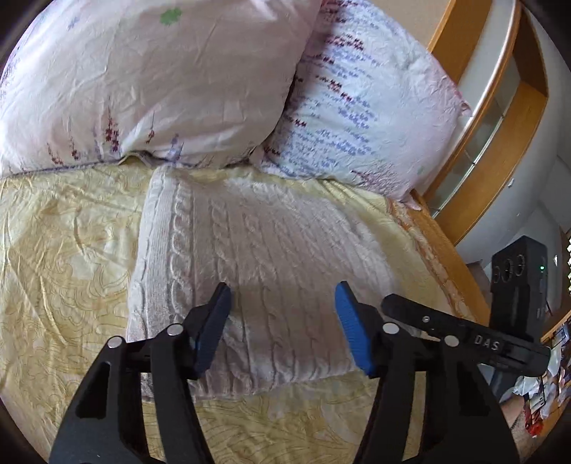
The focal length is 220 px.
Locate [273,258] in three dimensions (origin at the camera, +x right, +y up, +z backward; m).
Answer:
(-0.008, -0.018, -0.161)

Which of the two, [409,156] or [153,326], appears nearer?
[153,326]

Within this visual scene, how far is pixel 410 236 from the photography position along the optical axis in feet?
1.31

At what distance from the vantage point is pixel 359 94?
0.934 feet

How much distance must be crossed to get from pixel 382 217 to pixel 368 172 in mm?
91

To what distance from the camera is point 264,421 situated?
0.376 feet

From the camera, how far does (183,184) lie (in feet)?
0.60

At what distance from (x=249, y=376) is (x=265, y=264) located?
7.7 cm

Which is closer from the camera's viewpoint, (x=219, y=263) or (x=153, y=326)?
(x=153, y=326)

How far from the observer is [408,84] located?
27.7 cm

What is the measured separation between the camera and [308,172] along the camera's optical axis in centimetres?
38.0

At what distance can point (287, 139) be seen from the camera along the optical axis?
0.34 metres

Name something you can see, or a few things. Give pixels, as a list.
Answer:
- yellow patterned bedspread [64, 250]
- white cable-knit sweater [257, 250]

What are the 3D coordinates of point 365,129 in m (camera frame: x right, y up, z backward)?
(0.137, 0.175, -0.322)

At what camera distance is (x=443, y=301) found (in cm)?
29.6

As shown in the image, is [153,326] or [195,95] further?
[195,95]

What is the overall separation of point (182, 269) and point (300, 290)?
0.08 metres

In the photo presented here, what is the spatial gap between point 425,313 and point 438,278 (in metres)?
0.29
